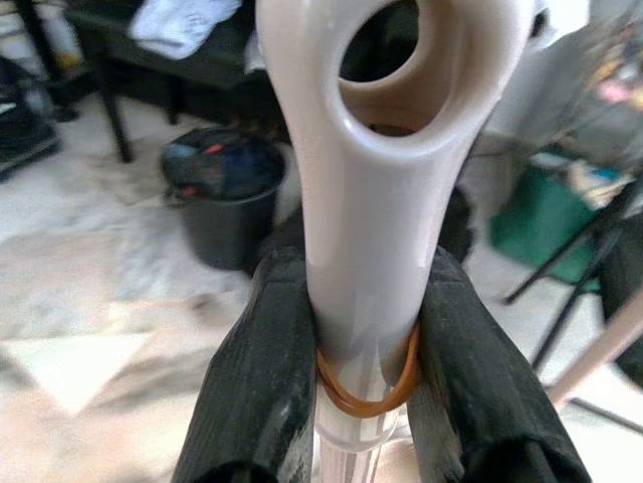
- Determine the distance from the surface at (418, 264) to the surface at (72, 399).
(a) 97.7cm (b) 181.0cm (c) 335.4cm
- a
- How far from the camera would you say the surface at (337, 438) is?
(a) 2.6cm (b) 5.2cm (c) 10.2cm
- c
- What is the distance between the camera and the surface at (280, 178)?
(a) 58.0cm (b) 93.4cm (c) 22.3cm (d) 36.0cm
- b
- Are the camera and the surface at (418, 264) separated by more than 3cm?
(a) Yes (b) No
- a
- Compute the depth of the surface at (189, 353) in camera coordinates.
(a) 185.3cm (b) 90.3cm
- b
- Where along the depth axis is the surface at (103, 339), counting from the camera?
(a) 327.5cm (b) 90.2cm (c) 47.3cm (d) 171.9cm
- b
